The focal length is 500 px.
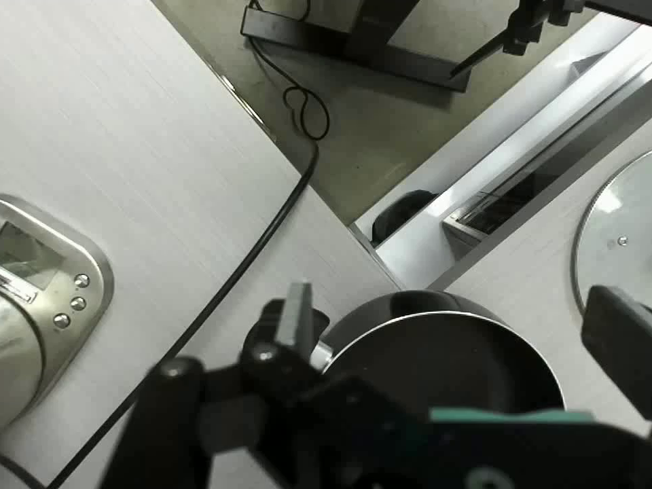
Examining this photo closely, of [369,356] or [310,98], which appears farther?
[310,98]

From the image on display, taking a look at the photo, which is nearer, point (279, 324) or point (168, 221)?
point (279, 324)

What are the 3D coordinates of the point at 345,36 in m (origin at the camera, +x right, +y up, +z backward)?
(0.055, 0.577, -1.381)

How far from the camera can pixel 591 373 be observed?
56.1 cm

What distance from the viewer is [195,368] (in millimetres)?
109

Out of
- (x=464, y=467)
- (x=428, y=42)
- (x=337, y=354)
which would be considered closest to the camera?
(x=464, y=467)

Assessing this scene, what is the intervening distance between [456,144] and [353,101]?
0.328 meters

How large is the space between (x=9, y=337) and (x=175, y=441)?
1.536 ft

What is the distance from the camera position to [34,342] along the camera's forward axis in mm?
490

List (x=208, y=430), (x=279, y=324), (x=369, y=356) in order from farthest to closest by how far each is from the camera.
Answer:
(x=369, y=356)
(x=279, y=324)
(x=208, y=430)

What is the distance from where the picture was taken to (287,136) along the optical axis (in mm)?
1475

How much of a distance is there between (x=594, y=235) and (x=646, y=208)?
0.062 metres

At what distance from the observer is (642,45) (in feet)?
3.027

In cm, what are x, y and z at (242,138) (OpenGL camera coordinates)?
(-8.2, 10.5, -50.2)

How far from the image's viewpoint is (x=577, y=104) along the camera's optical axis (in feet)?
3.075

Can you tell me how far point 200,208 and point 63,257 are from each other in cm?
13.8

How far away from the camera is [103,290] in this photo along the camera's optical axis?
511 millimetres

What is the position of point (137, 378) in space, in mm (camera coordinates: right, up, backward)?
(-203, -145, -550)

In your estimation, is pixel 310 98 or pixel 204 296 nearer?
pixel 204 296

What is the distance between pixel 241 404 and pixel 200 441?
17mm

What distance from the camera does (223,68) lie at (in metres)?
1.433

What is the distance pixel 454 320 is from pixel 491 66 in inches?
46.20

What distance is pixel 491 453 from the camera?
0.281ft
